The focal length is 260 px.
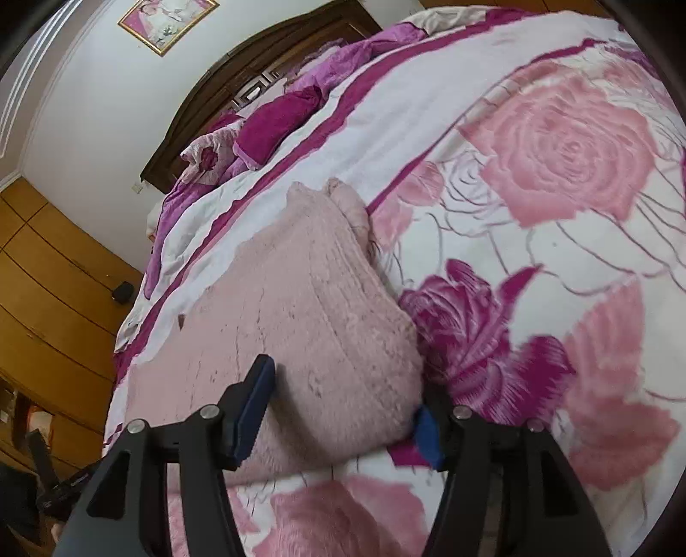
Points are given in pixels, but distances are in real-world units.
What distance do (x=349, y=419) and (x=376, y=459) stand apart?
0.023 metres

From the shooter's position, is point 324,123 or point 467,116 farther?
point 324,123

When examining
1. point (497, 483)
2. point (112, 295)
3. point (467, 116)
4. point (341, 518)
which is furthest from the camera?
point (112, 295)

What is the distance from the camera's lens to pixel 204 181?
0.668 metres

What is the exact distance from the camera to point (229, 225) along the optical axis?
1.256ft

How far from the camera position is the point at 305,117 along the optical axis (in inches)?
20.04

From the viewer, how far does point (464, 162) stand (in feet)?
0.407

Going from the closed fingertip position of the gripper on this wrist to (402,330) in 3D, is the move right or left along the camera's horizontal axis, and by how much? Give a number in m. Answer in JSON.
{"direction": "right", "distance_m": 0.026}

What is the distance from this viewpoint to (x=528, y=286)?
78 mm

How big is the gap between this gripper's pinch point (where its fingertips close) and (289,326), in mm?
31

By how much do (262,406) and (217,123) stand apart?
3.395 feet

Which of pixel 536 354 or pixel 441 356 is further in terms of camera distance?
pixel 441 356

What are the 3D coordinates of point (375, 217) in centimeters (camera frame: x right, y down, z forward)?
(3.0, -5.1, 16.9)

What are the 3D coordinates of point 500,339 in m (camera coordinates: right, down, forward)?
(0.062, 0.017, 0.081)

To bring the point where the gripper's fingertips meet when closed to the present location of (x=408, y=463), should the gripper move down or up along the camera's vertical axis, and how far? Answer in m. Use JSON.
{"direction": "down", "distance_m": 0.029}

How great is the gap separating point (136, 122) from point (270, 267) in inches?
85.98

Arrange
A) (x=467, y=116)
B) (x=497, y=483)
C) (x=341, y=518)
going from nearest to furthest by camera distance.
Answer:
1. (x=497, y=483)
2. (x=341, y=518)
3. (x=467, y=116)

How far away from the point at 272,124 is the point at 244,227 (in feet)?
1.194

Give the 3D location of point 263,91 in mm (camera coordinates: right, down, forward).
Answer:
(-434, -1289, 1281)

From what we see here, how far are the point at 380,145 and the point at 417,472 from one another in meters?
0.229

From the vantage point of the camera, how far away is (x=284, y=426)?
0.360ft

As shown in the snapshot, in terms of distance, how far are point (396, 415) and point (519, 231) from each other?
0.290 ft

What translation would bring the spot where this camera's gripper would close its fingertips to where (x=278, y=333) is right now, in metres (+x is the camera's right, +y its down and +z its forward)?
(-0.030, -0.014, 0.012)

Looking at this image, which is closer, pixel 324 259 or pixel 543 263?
pixel 543 263

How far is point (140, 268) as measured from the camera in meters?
2.151

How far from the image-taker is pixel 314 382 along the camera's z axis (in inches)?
4.25

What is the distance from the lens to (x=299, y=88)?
501mm
